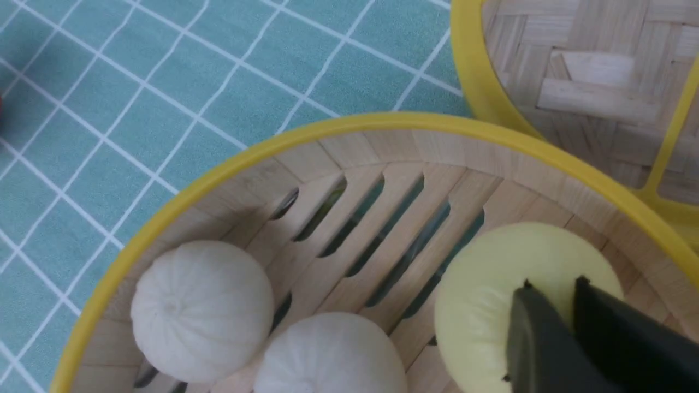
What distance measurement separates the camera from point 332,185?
205mm

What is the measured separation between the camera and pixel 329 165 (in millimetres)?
198

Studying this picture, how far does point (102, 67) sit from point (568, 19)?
0.891 feet

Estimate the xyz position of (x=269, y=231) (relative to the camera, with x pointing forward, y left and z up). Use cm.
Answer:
(20.5, 3.8, -1.1)

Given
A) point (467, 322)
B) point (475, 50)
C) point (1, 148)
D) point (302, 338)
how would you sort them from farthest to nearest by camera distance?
point (1, 148), point (475, 50), point (302, 338), point (467, 322)

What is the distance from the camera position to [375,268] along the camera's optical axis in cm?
19.5

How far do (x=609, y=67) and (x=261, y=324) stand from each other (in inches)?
6.65

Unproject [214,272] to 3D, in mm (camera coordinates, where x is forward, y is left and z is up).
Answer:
(176, 52, -24)

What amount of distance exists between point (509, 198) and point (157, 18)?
254mm

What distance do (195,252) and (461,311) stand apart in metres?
0.103

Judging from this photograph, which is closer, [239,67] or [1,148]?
[239,67]

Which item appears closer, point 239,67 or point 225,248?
point 225,248

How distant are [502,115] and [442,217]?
49mm

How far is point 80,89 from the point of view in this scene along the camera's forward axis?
0.314m

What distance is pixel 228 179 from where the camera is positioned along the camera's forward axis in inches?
7.46

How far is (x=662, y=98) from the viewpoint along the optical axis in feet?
0.620

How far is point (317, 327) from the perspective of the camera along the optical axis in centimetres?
16.4

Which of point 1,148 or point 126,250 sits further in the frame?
point 1,148

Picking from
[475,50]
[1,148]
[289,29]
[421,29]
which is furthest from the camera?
[1,148]

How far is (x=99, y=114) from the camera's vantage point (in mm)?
301

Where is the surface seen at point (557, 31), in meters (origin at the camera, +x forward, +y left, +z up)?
(0.210, -0.083, 0.074)

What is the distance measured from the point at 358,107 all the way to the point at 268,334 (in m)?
0.123

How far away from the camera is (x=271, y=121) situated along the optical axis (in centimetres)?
26.6
